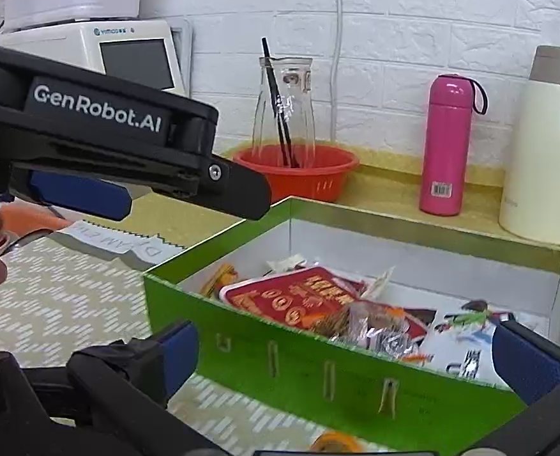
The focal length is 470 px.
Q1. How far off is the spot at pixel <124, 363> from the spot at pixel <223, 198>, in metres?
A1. It comes to 0.071 m.

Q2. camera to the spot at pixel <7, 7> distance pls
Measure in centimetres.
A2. It's 77.0 cm away.

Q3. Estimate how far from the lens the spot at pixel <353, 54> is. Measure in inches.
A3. That's 28.3 in.

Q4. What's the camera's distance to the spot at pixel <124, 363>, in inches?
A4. Looks like 3.7 in.

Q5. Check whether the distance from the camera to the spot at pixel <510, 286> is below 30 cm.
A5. no

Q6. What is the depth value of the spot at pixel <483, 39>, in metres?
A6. About 0.620 m.

